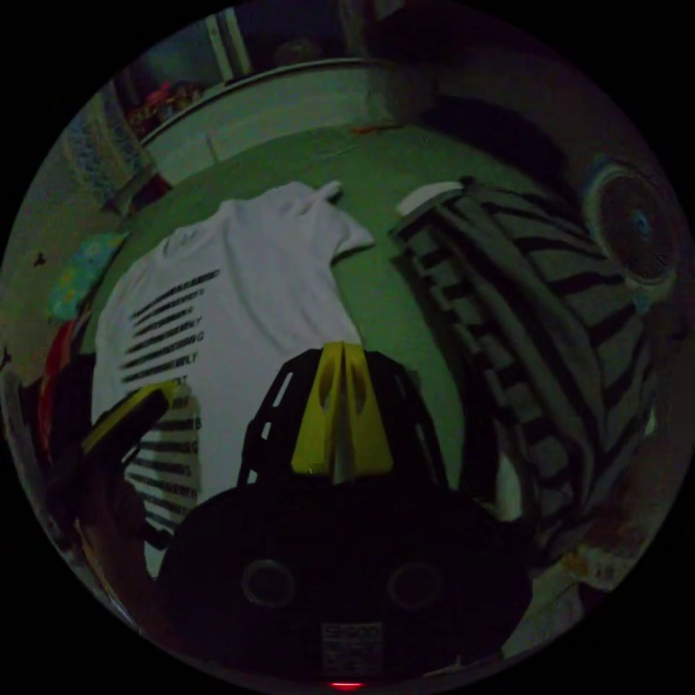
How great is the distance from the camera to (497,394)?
0.132 meters

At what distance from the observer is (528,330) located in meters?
0.116

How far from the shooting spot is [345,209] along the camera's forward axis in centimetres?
35.1

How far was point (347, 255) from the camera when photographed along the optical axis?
30.1cm

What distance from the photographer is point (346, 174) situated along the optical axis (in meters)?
0.420

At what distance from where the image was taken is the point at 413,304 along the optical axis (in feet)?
0.848

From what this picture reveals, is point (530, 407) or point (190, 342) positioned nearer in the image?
point (530, 407)

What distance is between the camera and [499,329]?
13.7 cm

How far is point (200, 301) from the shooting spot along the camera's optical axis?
0.309m

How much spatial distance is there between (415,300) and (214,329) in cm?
30.6

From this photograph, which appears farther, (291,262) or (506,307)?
(291,262)

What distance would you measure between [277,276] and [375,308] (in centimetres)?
16.3

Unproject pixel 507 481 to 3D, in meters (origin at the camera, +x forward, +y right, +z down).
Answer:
(0.129, 0.142, 0.115)

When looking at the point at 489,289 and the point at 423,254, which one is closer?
the point at 489,289

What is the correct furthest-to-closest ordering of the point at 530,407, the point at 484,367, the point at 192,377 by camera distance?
the point at 192,377
the point at 484,367
the point at 530,407

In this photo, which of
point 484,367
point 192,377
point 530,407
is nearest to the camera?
point 530,407

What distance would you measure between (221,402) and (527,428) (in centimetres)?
33.3

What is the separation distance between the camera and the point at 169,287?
1.113 ft

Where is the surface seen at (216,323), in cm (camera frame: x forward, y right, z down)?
(28.7, -21.3, -4.9)

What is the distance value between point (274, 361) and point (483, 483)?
284mm

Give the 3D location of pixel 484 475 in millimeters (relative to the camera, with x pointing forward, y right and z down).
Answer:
(161, 139, 124)

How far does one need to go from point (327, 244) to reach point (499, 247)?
24.3 cm

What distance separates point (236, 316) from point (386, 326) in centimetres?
22.6
